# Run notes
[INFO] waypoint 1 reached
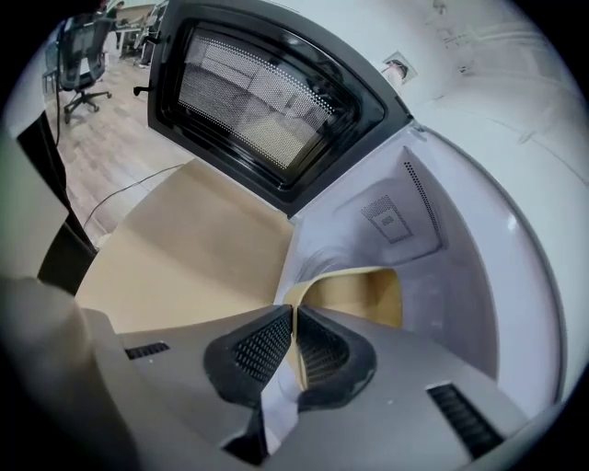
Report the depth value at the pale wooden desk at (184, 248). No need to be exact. about 15 cm
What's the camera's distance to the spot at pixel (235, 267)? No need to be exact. about 18 cm
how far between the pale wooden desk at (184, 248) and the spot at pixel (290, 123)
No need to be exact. about 21 cm
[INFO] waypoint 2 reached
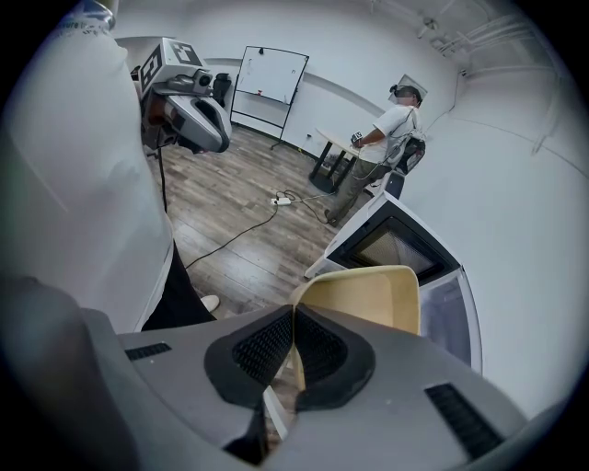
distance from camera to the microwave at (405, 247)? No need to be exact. about 29 cm
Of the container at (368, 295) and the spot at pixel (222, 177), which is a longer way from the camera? the spot at pixel (222, 177)
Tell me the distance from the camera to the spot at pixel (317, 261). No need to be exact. about 102 cm
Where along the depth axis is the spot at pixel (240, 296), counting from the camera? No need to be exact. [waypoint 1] about 17 cm
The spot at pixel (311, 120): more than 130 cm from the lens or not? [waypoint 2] yes
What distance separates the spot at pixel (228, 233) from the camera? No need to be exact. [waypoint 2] about 113 cm
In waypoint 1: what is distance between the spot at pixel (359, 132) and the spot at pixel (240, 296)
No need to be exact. about 25 cm
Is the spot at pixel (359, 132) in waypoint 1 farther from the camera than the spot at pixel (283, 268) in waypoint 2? no
